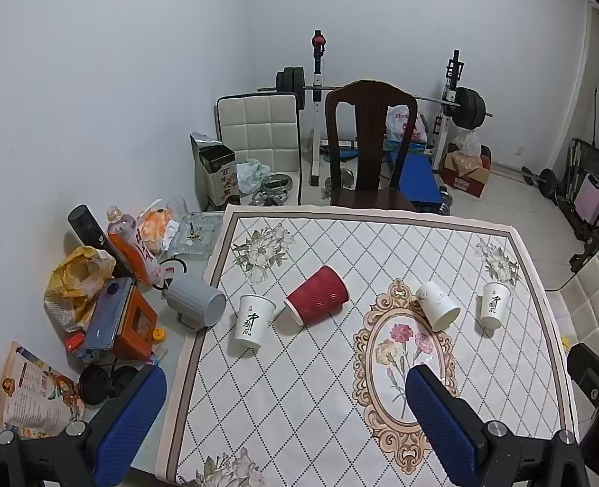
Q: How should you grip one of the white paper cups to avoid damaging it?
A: Gently, without squeezing hard
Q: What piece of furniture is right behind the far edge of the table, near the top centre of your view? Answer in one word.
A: Chair
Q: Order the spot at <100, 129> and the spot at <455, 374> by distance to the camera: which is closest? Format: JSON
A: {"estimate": "spot at <455, 374>"}
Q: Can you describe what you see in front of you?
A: I see several cups on a table with a patterned cloth, with assorted household items to the left and a chair and weightlifting equipment behind it.
